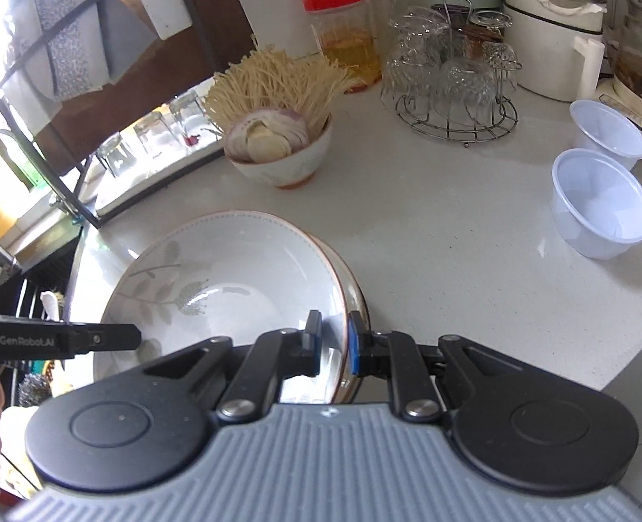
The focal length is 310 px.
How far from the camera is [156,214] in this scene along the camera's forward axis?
0.38 meters

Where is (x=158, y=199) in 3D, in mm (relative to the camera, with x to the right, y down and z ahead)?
(-233, -84, 401)

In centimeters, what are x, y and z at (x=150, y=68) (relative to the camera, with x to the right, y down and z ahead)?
(-24.3, -26.4, 33.2)

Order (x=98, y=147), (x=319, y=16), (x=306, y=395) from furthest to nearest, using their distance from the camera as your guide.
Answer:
(x=98, y=147), (x=319, y=16), (x=306, y=395)

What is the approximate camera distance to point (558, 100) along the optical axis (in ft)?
1.09

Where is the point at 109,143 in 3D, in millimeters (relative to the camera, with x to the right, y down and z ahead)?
(-337, -179, 388)

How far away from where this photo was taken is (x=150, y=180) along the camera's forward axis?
0.40 metres

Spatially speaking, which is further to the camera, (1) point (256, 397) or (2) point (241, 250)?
(2) point (241, 250)

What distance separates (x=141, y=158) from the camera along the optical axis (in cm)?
43.3

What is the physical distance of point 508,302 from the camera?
219mm

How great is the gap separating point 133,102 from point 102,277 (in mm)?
258

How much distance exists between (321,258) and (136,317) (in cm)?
14.2

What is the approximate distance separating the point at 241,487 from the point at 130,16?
1.410 feet

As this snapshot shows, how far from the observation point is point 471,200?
0.919ft

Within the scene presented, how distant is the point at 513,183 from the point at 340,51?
31.4cm

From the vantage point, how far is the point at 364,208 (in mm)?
305

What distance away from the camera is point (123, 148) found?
0.41 metres

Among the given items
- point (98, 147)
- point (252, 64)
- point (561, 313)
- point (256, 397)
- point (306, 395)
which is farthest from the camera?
point (98, 147)

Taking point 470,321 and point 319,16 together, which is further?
point 319,16

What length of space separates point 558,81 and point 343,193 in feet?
1.24

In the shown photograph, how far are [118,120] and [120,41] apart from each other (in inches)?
5.94

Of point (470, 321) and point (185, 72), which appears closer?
point (470, 321)

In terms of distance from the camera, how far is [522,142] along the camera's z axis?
0.31 metres
